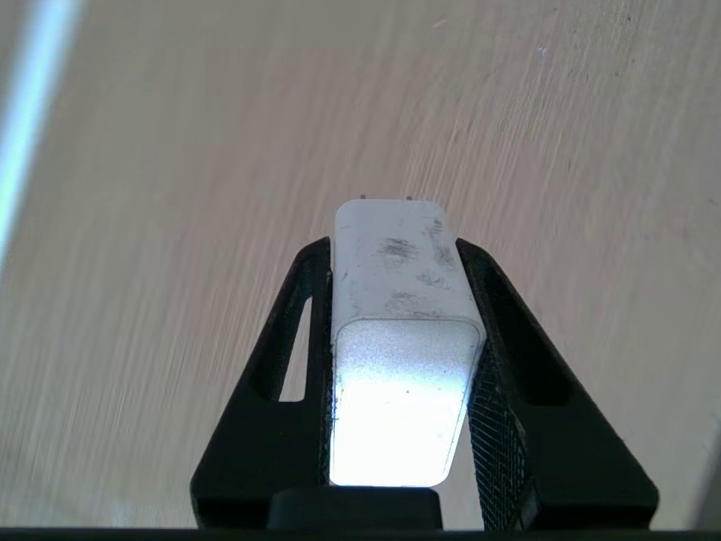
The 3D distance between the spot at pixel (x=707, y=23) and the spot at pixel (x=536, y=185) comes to 14.3 cm.
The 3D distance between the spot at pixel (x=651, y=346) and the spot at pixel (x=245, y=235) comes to 25.8 cm.
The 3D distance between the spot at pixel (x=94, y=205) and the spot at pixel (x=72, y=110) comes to 5.5 cm.
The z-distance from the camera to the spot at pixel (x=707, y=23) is 29.6 cm.
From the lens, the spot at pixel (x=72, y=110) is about 27.4 cm away.
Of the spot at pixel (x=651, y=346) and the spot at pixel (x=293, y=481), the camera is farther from the spot at pixel (x=651, y=346).
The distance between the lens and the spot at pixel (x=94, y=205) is 27.7 cm.
